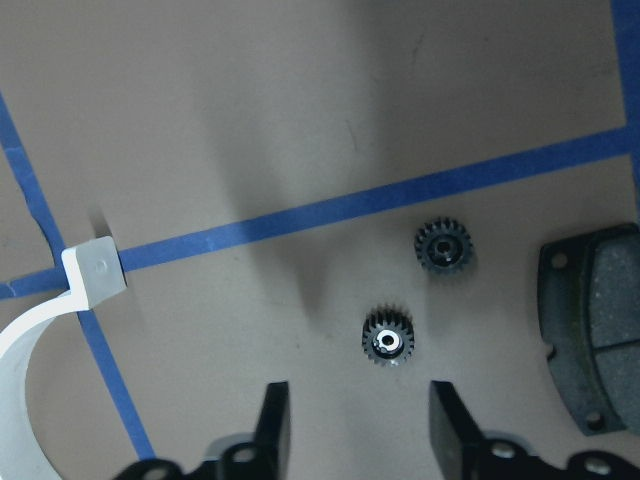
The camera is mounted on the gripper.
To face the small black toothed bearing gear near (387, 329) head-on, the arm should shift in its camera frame up.
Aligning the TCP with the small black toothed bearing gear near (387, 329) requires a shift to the right.
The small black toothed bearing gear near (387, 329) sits nineteen centimetres from the camera.
